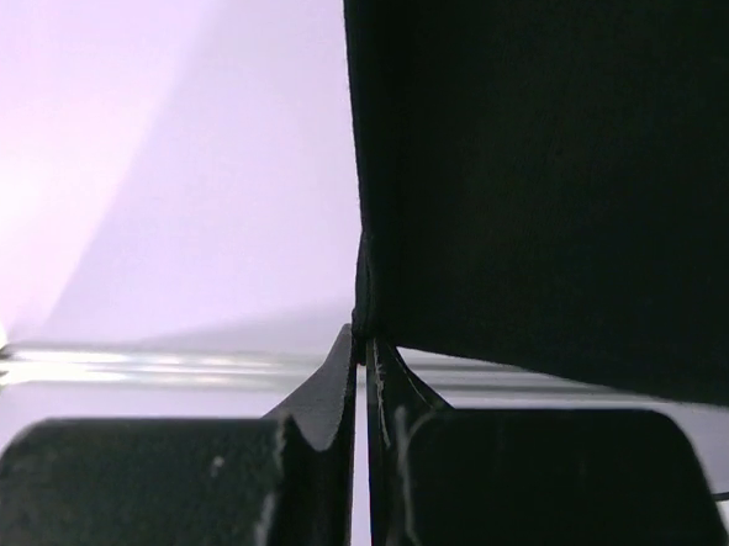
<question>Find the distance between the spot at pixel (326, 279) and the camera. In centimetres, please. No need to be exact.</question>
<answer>Around 47 centimetres.</answer>
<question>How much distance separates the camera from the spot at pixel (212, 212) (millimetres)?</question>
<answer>The camera is 437 millimetres from the spot at pixel (212, 212).</answer>
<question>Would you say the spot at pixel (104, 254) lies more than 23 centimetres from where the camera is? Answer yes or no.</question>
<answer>Yes</answer>
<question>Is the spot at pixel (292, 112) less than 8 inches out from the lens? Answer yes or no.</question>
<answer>No</answer>
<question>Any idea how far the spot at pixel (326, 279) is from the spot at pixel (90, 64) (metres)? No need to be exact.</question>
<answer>It's about 0.26 metres.</answer>
